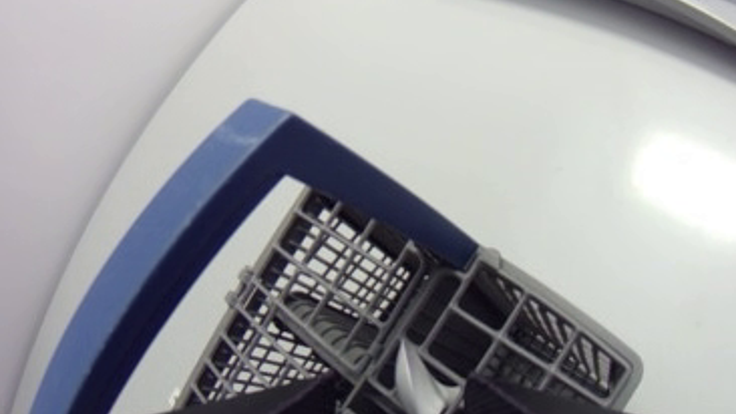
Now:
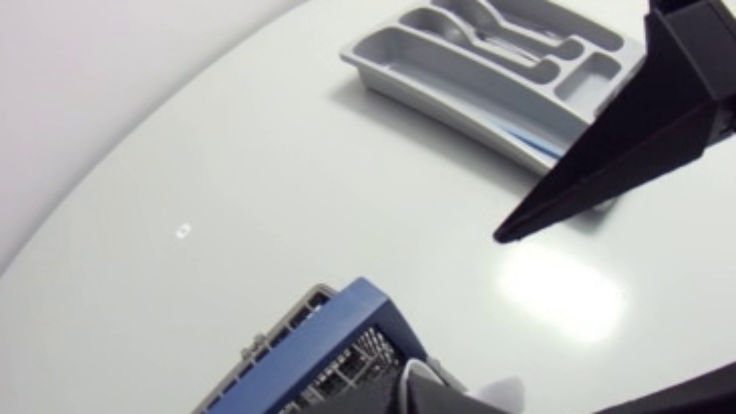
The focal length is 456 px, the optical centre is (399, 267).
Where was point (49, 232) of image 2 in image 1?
[119, 190]
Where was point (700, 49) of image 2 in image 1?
moved
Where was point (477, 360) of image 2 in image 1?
[623, 266]
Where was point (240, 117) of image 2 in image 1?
[299, 21]
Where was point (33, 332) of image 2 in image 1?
hidden
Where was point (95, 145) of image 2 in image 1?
[155, 92]
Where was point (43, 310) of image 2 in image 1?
hidden
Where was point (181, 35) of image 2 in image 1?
out of view
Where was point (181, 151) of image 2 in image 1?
[241, 72]
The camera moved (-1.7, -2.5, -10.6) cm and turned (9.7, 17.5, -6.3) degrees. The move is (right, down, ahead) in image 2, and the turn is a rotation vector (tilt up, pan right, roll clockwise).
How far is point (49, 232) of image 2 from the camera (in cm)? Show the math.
Match in image 1: (119, 190)
Lens distortion: too large to triangulate
Estimated depth ≈ 52.7 cm
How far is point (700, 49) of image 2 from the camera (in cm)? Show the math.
Match in image 1: it moved, so can't triangulate
Estimated depth ≈ 9.1 cm
